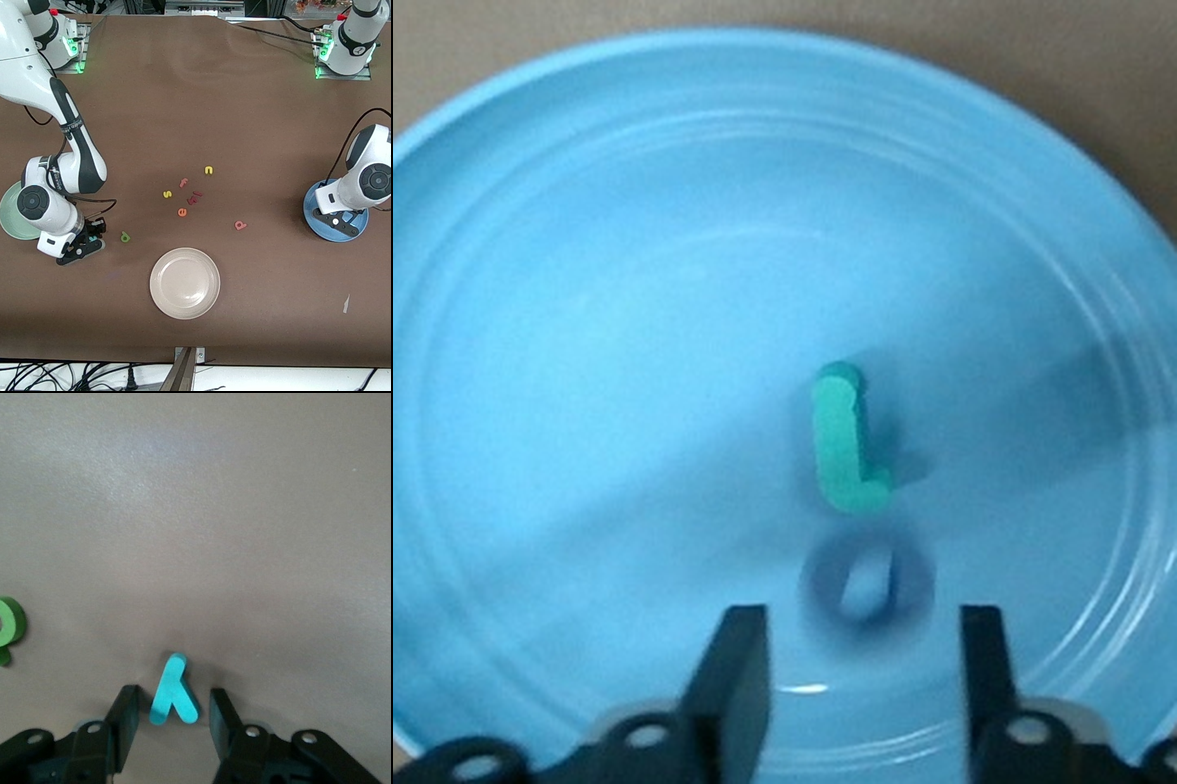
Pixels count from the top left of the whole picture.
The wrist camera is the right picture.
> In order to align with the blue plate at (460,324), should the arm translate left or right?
left
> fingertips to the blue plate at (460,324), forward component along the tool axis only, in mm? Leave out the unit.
28
